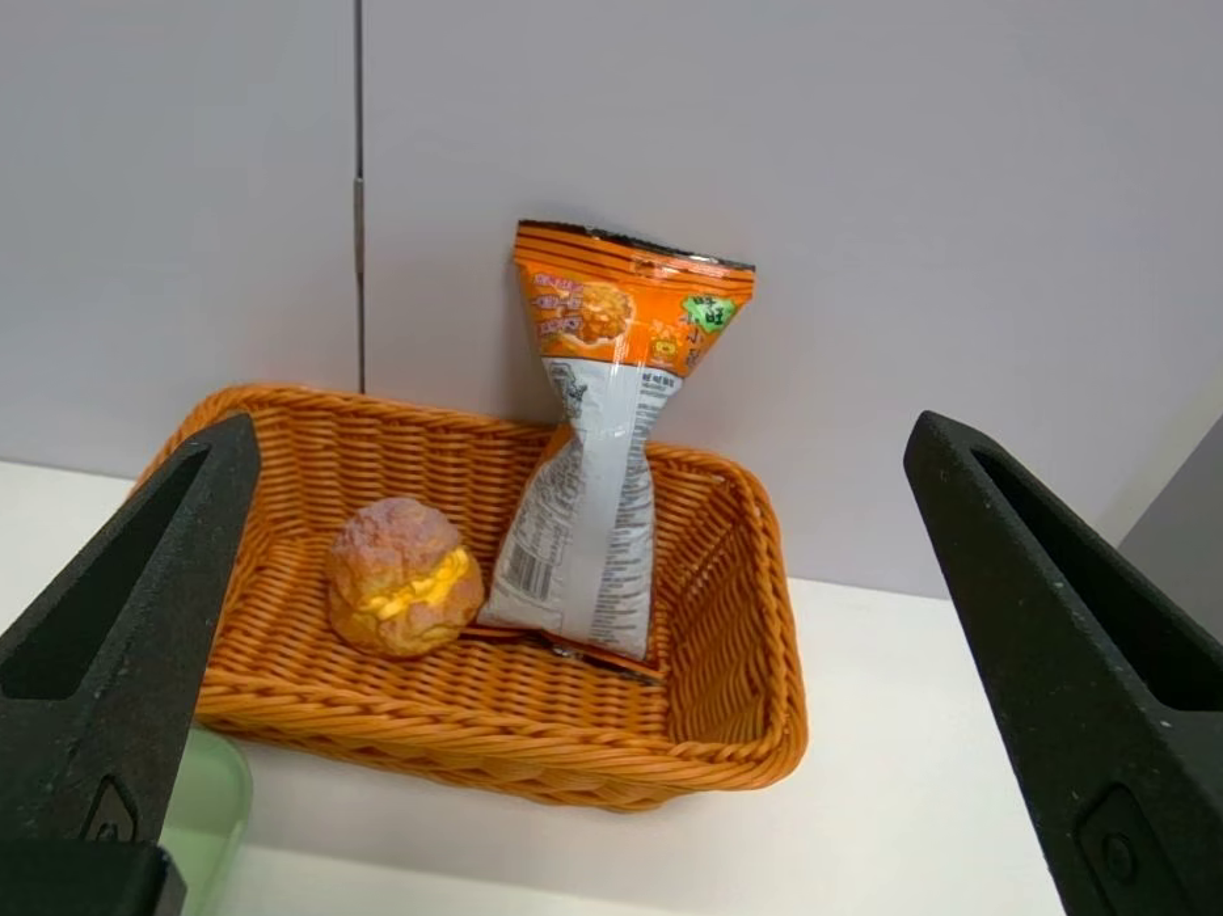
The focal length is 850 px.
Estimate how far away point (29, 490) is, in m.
0.505
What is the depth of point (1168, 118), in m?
0.332
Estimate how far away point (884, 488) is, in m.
0.464
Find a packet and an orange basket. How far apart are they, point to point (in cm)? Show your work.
Packet: pixel (631, 299), depth ≈ 37.1 cm
Orange basket: pixel (345, 460), depth ≈ 46.3 cm
Difference in the image plane ≈ 15.7 cm
Depth difference = 46.3 - 37.1 = 9.2 cm
Distance = sqrt(difference in the image plane^2 + depth difference^2) = sqrt(15.7^2 + 9.2^2) = 18.2 cm
